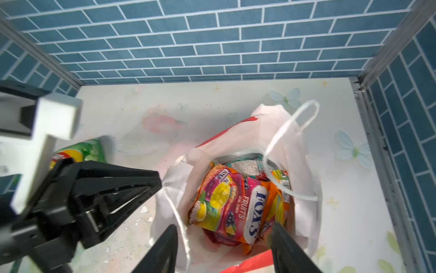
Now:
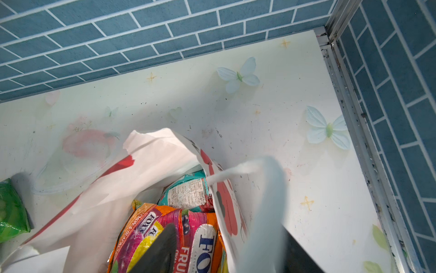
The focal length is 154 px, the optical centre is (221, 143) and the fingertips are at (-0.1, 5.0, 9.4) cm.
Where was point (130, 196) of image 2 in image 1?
[212, 157]
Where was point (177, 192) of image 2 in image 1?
[238, 164]
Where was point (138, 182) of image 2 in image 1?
[220, 149]
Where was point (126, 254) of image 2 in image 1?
[210, 188]
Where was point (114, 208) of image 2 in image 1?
[205, 159]
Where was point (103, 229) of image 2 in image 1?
[198, 169]
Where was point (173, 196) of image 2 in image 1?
[235, 166]
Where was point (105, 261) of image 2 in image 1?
[195, 190]
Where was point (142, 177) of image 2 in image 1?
[223, 146]
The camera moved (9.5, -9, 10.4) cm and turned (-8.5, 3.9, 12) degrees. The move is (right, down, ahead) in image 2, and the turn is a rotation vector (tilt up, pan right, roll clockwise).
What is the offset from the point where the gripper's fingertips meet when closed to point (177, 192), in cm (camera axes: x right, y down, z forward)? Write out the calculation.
In image 1: (238, 164)
Lens distortion: small
With the camera's turn undone = (238, 164) rotated by (8.5, -3.9, -12) degrees = (229, 138)
Parallax in y = 138 - 192 = -54 px
Pixels from centre = 138 - 143 = -5 px
Depth = (focal length * move down - pixels from centre * move ahead) / parallax = (154 * (-9) - (-5) * 10.4) / (-54) = (-1386 - (-52)) / (-54) = -1334 / (-54) = 24.7 cm
Right of the camera ~ -7.1 cm
Down from the camera ~ 7.5 cm
From the fingertips = (right, down, depth) - fingertips = (-7.1, 7.5, 24.7) - (-0.1, 5.0, 9.4) = (-7.0, 2.5, 15.3) cm
If I closed now, would that point be between the fingertips? no
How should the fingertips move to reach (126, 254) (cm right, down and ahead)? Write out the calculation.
In image 1: (210, 188)
Lens distortion: small
With the camera's turn undone = (210, 188) rotated by (8.5, -3.9, -12) degrees = (207, 167)
Parallax in y = 167 - 254 = -87 px
Pixels from centre = 167 - 143 = 24 px
Depth = (focal length * move down - pixels from centre * move ahead) / parallax = (154 * (-9) - 24 * 10.4) / (-87) = (-1386 - 249.6) / (-87) = -1635.6 / (-87) = 18.8 cm
Right of the camera ~ -11.8 cm
Down from the camera ~ 12.7 cm
From the fingertips = (right, down, depth) - fingertips = (-11.8, 12.7, 18.8) - (-0.1, 5.0, 9.4) = (-11.7, 7.7, 9.4) cm
If I closed now, would that point be between the fingertips? no
